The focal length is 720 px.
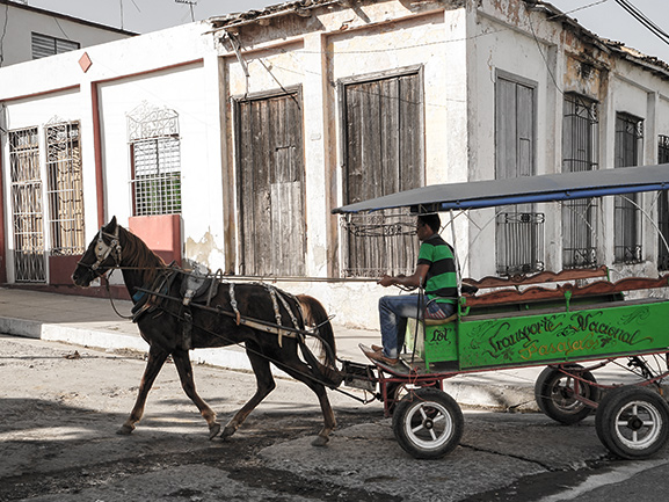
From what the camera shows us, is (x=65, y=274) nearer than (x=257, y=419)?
No

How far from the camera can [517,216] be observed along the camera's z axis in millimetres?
10688

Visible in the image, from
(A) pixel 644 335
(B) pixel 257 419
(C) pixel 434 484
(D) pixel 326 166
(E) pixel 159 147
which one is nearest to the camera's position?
(C) pixel 434 484

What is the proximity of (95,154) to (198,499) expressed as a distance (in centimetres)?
1059

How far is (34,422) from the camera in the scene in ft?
19.7

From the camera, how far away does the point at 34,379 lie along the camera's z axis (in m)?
7.75

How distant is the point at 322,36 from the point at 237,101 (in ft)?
6.39

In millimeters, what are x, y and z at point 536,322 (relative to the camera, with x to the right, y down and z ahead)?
(1480, 527, 5262)

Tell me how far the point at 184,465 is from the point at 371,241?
5.97m

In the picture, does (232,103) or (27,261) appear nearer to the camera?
(232,103)

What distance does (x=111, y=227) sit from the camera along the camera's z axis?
5.92 metres

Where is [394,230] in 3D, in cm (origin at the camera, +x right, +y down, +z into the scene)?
(86, -30, 1027)

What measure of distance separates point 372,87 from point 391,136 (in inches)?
31.0

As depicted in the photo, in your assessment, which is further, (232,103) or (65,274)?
(65,274)

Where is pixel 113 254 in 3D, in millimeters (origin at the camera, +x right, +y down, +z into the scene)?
(-1821, 29, 5880)

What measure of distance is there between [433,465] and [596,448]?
139 centimetres

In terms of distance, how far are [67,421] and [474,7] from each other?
7.08 metres

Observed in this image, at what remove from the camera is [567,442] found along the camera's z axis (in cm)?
557

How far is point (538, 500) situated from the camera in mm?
4269

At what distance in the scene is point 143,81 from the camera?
1296 cm

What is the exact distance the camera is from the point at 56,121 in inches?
564

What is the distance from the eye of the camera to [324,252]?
35.4 feet

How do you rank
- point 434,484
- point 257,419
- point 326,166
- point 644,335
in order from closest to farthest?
point 434,484
point 644,335
point 257,419
point 326,166
